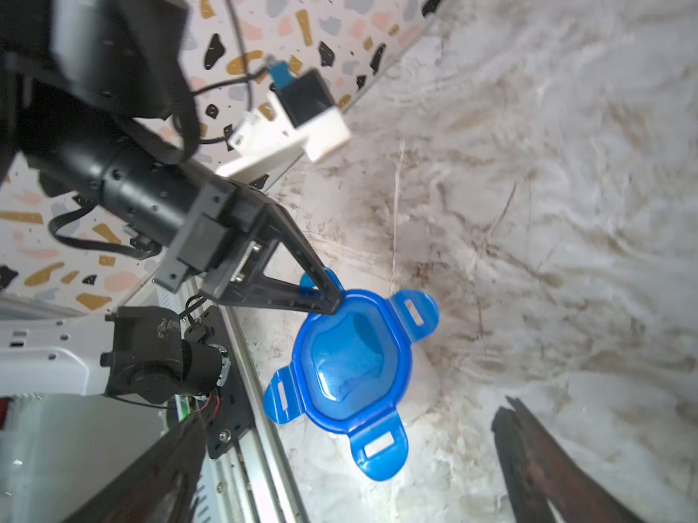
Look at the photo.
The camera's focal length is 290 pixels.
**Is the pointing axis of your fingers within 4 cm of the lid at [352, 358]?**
Nope

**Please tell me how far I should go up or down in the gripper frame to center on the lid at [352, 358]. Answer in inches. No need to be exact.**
Down: 2 in

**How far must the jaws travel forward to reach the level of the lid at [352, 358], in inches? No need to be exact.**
3 in

